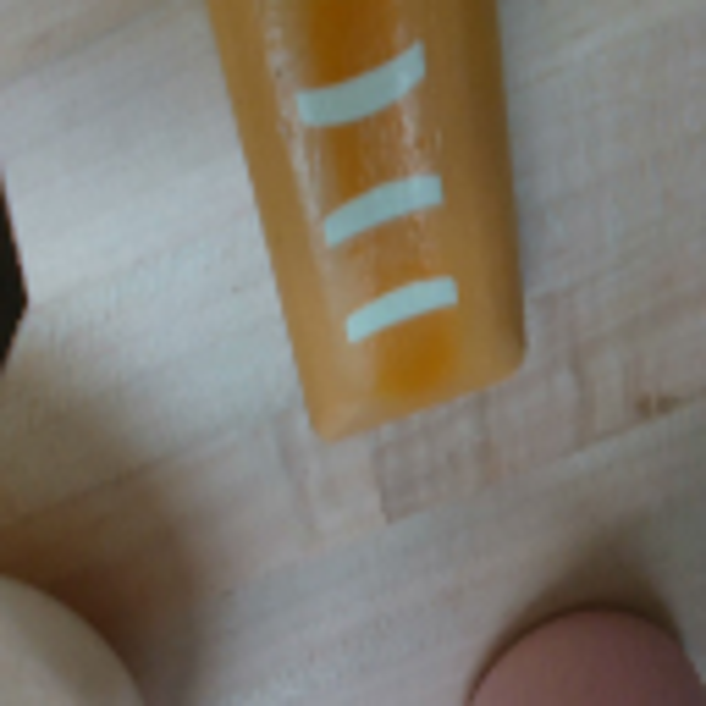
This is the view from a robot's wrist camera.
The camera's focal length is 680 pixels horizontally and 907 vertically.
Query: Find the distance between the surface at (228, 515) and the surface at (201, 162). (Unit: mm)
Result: 68 millimetres
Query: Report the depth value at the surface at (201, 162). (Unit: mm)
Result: 140 millimetres
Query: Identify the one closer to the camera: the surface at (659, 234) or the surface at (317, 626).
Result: the surface at (659, 234)
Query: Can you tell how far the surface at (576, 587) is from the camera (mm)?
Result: 188 millimetres
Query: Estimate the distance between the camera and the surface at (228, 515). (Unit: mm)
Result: 172 millimetres
